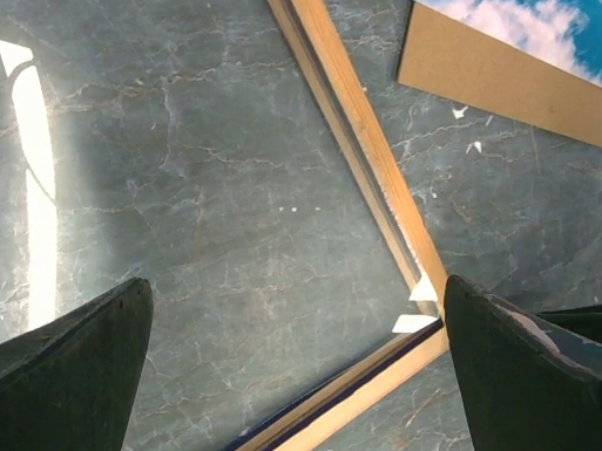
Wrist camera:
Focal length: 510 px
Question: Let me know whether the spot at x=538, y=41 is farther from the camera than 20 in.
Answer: nope

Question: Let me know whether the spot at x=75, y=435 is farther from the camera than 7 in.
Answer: nope

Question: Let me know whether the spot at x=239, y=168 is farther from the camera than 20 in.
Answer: nope

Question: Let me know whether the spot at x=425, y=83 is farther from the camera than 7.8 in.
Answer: yep

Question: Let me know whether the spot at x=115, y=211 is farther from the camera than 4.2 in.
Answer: yep

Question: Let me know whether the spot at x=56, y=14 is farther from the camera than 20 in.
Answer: nope

